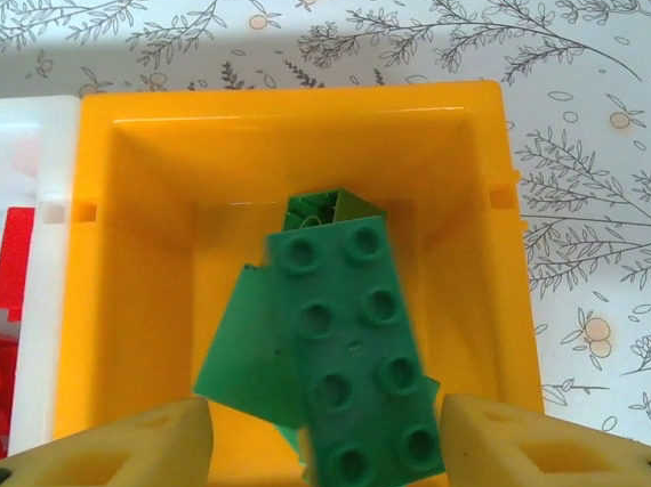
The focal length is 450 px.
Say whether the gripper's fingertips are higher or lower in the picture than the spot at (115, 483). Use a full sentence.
In the picture, the gripper's fingertips appear higher than the spot at (115, 483).
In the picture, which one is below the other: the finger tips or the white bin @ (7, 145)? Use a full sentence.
In the picture, the finger tips are below the white bin @ (7, 145).
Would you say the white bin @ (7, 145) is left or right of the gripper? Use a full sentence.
To reach the white bin @ (7, 145), the hand has to go left.
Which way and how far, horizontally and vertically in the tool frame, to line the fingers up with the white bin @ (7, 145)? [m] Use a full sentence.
In the gripper frame, pointing the fingers straight at the white bin @ (7, 145) calls for a shift of 0.096 m to the left and 0.043 m up.
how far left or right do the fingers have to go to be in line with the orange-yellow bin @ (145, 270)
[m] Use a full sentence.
I need to move sideways to line up with the orange-yellow bin @ (145, 270), and the move is 0.057 m to the left.
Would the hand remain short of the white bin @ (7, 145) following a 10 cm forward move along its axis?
no
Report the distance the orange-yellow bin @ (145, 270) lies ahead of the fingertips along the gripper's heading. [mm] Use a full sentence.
Along the tool axis, the orange-yellow bin @ (145, 270) sits beyond the tool tip by 56 mm.
